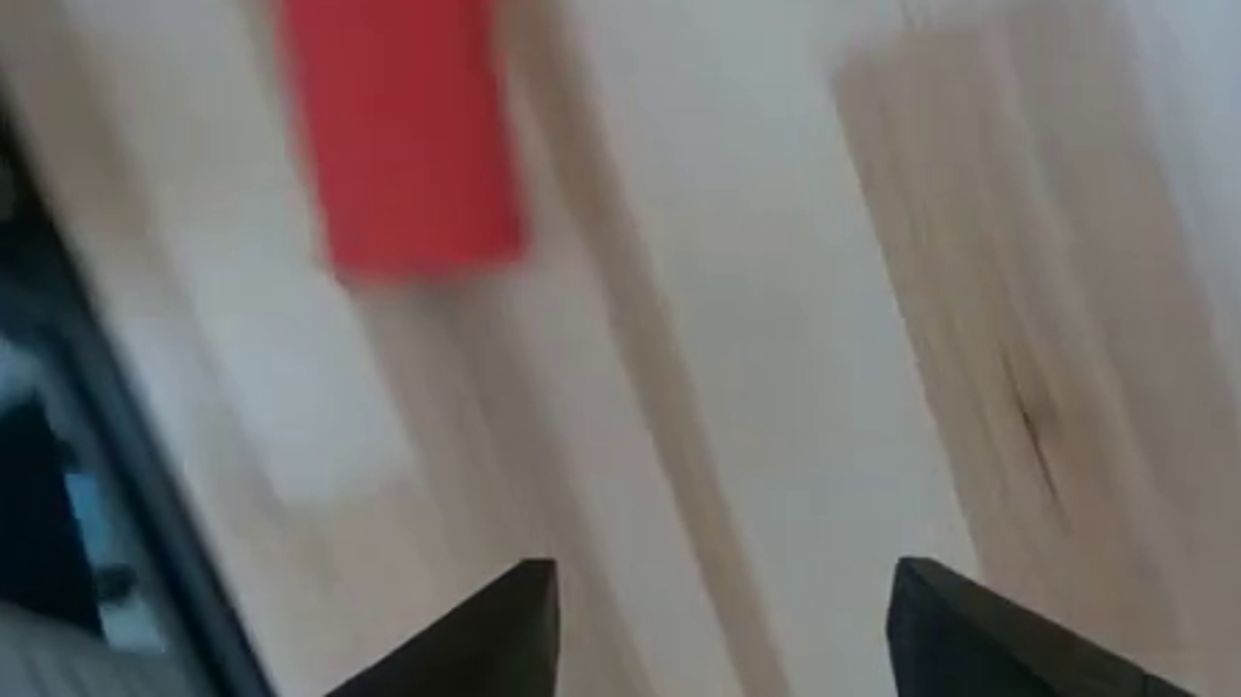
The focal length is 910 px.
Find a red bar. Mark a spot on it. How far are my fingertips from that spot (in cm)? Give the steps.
Where the fingertips would meet: pixel (727, 603), depth: about 10.9 cm
Red bar: pixel (400, 101), depth: about 12.8 cm
Ahead = object depth - fingertip depth = 12.8 - 10.9 = 1.9 cm
Right of the fingertips: about -4.5 cm
Down from the fingertips: about -6.8 cm
Total distance = sqrt(ahead^2 + right^2 + down^2) = sqrt(1.9^2 + (-4.5)^2 + (-6.8)^2) = 8.4 cm
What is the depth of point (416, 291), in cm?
15.0
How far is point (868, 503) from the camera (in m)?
0.141
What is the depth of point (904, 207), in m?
0.126
